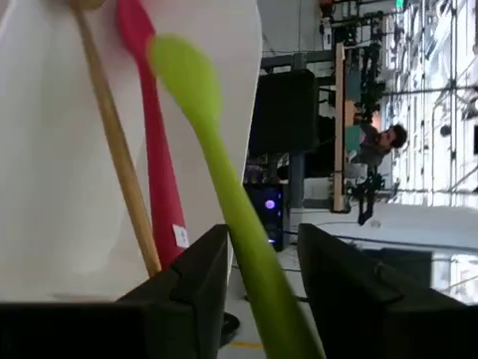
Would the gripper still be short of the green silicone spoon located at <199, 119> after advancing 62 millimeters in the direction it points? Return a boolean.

False

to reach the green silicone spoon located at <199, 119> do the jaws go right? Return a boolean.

False

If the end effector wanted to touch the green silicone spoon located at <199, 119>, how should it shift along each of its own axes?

24 millimeters to the left / 33 millimeters up / 38 millimeters forward

